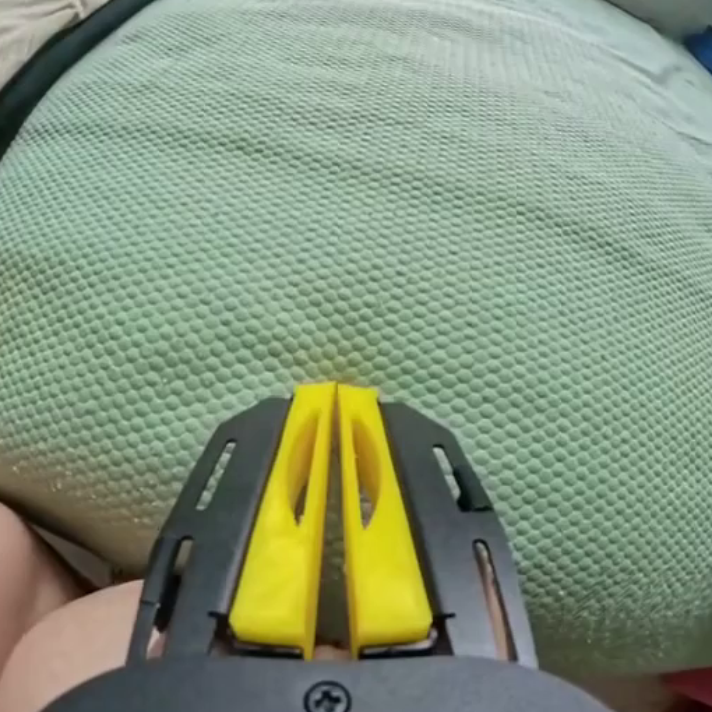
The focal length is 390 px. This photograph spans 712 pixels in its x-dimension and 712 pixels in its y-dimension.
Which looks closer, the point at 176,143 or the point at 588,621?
the point at 588,621

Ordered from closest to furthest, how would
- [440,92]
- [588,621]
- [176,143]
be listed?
[588,621] → [176,143] → [440,92]

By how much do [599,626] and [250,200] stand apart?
0.923 ft

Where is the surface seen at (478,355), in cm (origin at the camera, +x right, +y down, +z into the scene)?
(5.5, -0.1, 17.2)

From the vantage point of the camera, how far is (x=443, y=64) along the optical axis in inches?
10.72

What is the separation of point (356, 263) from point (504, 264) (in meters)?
0.08

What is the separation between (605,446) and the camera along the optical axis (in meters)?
0.16

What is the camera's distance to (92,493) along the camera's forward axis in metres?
0.14

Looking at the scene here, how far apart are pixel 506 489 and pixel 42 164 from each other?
32.9cm

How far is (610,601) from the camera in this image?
140 mm

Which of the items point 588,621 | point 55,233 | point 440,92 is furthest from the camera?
point 440,92

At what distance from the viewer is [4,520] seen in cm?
13.8

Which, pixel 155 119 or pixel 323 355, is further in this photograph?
pixel 155 119

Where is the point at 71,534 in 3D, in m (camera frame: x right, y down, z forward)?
(-0.148, 0.088, 0.154)

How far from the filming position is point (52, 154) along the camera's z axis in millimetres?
196

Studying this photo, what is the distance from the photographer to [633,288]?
200 mm

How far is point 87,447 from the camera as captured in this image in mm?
142

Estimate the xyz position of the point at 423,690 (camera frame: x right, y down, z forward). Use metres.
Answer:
(0.010, 0.045, 0.040)

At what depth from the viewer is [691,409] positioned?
17.2 centimetres

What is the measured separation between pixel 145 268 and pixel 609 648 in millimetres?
306

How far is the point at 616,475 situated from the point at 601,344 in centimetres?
6.7

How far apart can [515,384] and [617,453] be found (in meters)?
0.06
